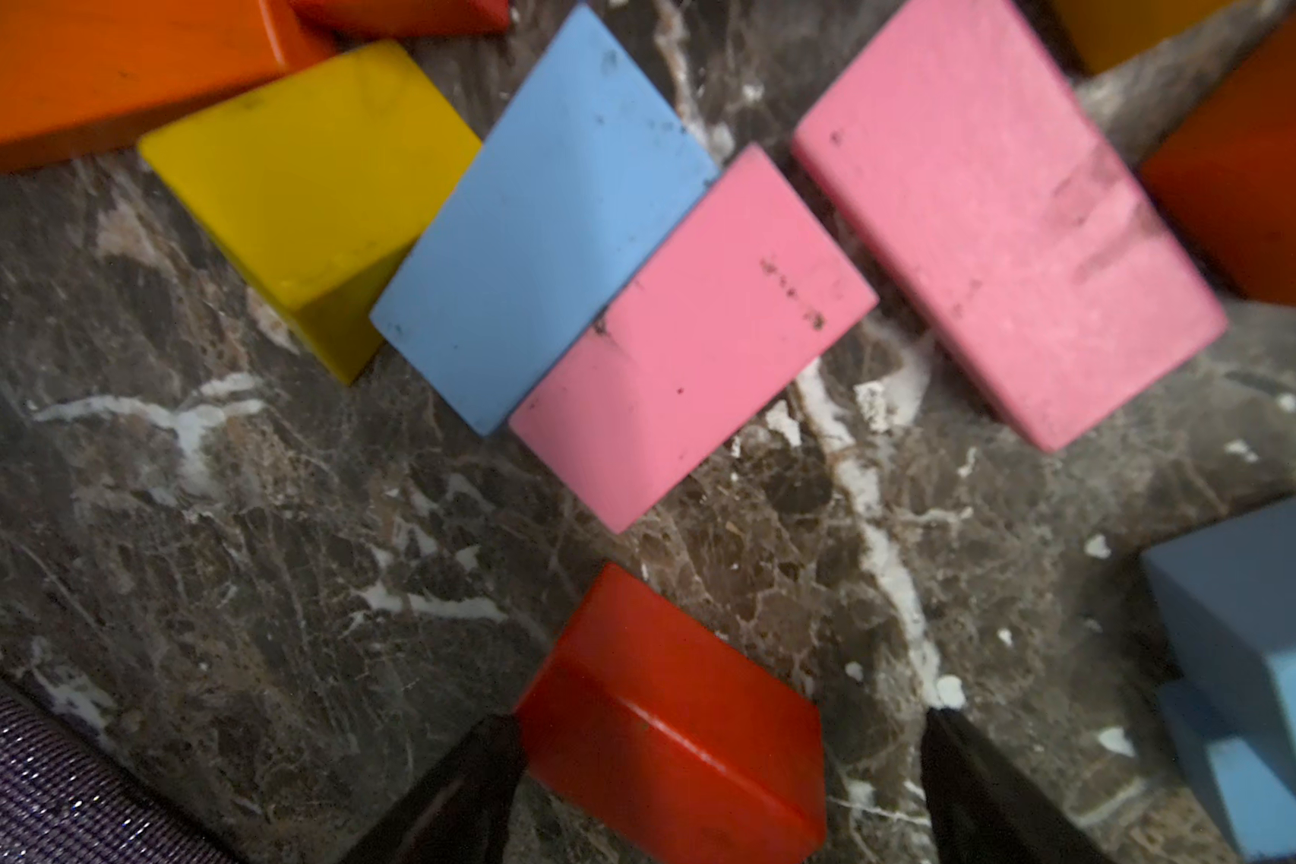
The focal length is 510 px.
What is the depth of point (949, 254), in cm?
7.2
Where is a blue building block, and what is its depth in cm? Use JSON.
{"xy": [591, 172], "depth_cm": 7.6}
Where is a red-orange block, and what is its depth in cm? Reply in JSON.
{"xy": [667, 735], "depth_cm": 8.9}
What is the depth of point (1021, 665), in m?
0.11
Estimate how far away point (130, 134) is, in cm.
9.5
